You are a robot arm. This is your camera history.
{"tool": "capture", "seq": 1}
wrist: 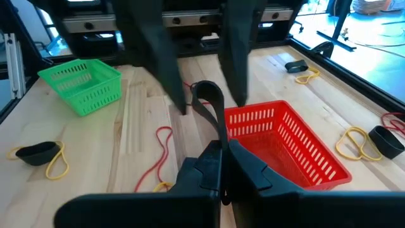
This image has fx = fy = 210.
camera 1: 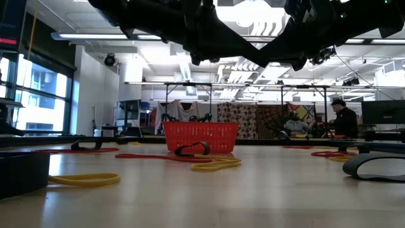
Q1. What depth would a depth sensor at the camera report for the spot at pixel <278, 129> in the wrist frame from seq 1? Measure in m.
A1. 0.342 m

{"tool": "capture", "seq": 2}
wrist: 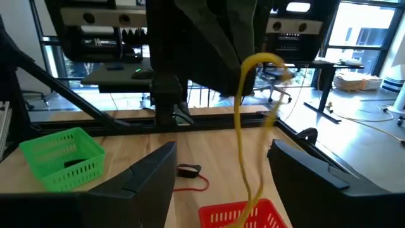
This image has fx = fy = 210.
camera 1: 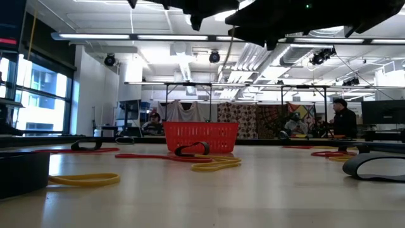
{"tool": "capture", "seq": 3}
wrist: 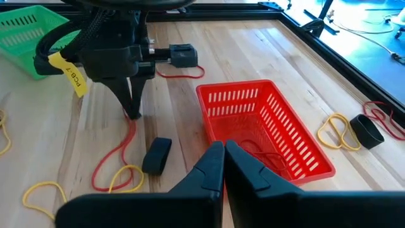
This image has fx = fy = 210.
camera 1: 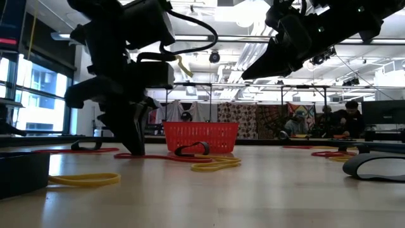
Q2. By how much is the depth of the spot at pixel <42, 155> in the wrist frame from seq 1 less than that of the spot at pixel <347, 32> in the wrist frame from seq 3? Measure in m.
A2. 2.492 m

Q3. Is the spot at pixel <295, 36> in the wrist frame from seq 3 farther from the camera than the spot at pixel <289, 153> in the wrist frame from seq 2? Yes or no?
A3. yes

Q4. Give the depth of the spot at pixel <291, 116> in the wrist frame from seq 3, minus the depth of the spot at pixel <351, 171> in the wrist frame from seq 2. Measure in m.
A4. -0.205 m

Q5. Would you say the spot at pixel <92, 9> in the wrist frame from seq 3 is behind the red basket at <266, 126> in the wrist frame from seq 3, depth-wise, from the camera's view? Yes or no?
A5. no

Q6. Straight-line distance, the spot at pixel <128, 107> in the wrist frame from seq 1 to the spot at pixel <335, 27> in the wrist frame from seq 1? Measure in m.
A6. 3.774 m

